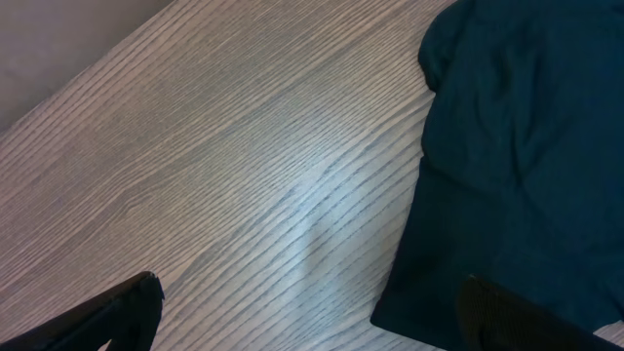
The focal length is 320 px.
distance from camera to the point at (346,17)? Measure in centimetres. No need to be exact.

32 centimetres

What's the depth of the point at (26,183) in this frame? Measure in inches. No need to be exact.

14 inches

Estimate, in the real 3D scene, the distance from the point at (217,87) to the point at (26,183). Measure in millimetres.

244 millimetres

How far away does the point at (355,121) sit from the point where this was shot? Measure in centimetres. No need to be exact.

30 centimetres

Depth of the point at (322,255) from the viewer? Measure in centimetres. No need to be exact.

29 centimetres

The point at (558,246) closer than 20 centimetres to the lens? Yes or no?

No

